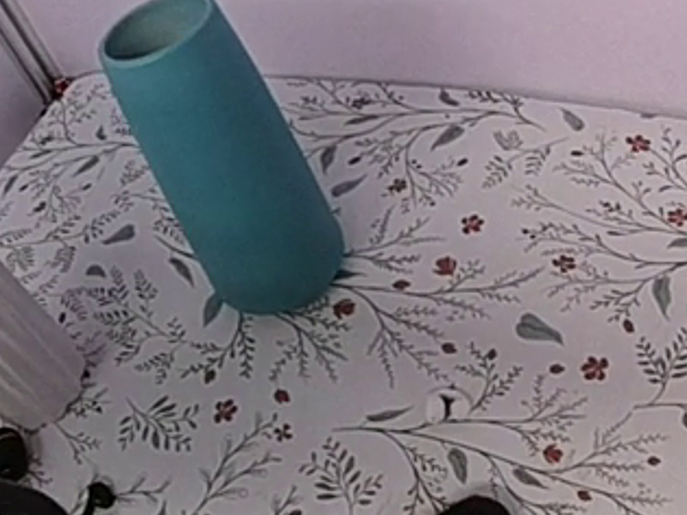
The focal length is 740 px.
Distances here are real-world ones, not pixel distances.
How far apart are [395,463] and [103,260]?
0.309 m

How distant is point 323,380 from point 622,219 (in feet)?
0.757

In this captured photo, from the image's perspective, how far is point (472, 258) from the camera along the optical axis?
0.502m

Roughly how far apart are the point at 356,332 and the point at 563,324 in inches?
5.30

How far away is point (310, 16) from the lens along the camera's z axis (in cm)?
61.9

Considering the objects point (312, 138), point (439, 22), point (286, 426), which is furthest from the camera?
point (312, 138)

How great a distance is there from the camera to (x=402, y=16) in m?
0.580

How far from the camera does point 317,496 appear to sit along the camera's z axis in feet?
1.385

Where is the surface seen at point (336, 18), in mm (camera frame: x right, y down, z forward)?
(-4, -201, 608)

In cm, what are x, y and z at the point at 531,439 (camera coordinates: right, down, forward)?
(10.9, 10.4, 41.1)

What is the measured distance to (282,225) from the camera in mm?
460

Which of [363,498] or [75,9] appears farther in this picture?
[75,9]

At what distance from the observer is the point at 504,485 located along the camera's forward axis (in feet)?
1.305

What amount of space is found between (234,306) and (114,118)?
310mm

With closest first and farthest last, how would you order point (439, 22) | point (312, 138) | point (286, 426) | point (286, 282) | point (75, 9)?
1. point (286, 426)
2. point (286, 282)
3. point (439, 22)
4. point (312, 138)
5. point (75, 9)

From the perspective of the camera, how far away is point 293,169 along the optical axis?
0.451 meters

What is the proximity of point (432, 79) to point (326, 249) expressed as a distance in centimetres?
21.1

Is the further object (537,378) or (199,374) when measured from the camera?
(199,374)

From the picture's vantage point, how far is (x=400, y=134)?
23.50 inches

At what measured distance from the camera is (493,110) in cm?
58.7

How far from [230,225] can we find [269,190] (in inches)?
1.28

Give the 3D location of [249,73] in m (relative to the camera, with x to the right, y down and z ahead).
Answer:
(-0.051, -0.103, 0.404)

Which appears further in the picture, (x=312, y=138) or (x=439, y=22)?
(x=312, y=138)
